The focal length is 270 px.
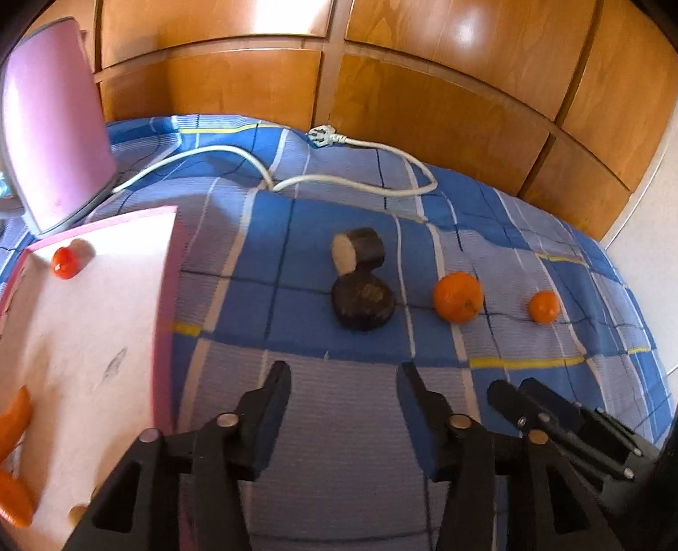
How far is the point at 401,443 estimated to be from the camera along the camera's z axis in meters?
0.128

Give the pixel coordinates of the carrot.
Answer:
(7, 426)

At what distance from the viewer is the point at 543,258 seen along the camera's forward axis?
290mm

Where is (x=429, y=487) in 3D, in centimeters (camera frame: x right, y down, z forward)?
(5.0, 11.4, 10.9)

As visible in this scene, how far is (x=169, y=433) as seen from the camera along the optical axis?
96 millimetres

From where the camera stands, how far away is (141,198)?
207mm

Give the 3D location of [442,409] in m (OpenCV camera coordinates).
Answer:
(0.035, 0.044, 0.078)

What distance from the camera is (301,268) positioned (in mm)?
202

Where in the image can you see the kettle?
(52, 133)

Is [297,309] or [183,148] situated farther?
[183,148]

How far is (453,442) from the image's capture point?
0.064m

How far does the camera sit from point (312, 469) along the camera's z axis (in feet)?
0.362

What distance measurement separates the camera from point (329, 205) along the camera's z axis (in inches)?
9.50

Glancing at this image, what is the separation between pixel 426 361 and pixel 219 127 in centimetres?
38.6

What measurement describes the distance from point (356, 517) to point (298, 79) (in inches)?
17.43

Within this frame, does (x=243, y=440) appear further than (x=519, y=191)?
No

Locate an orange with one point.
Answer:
(9, 497)

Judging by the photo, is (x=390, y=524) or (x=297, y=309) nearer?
(x=390, y=524)

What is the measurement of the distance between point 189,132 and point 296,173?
7.51 inches

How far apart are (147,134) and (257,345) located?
0.382 meters
